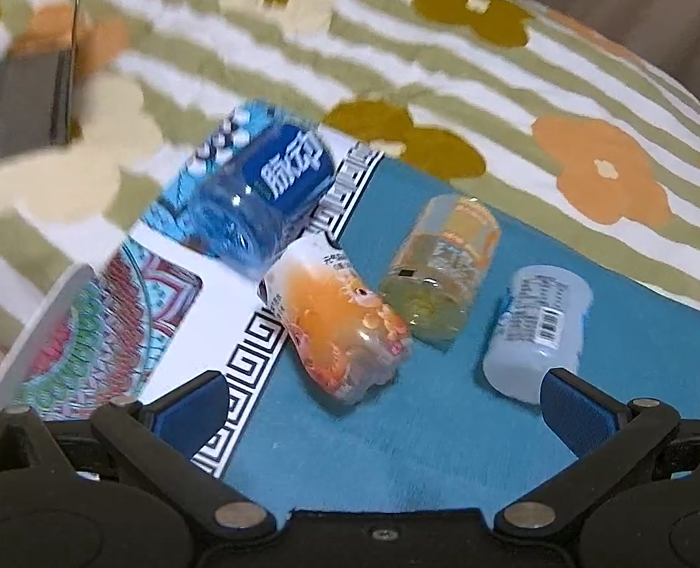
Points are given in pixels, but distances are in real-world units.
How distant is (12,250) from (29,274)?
3.9 centimetres

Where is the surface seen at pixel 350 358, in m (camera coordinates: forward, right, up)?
(0.245, 0.000, -0.038)

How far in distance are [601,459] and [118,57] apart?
2.724 feet

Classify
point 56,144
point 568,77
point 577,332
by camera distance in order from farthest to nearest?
point 568,77, point 56,144, point 577,332

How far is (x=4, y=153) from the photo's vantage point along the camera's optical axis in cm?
51.1

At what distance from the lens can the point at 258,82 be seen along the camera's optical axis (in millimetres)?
683

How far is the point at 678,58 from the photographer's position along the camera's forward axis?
107.7cm

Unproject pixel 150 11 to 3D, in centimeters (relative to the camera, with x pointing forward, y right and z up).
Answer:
(72.6, -36.7, 48.0)

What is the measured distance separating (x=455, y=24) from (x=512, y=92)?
207 millimetres

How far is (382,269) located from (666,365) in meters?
0.256

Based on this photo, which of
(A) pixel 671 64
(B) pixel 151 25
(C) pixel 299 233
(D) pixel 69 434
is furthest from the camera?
(A) pixel 671 64

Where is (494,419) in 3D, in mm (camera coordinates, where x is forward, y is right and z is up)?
(297, 92, -88)

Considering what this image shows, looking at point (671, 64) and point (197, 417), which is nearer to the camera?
point (197, 417)

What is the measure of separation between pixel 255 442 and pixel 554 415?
183 millimetres

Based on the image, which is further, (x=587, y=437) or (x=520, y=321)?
(x=520, y=321)

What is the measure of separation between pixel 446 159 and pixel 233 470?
545 millimetres

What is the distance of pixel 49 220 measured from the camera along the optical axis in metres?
0.510

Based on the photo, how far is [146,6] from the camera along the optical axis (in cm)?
72.9

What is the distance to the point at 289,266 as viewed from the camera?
0.858 feet

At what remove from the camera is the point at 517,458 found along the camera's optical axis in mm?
287

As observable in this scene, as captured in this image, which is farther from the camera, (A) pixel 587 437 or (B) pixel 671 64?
(B) pixel 671 64

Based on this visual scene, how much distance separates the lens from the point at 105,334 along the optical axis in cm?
27.0

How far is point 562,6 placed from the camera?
1.105m
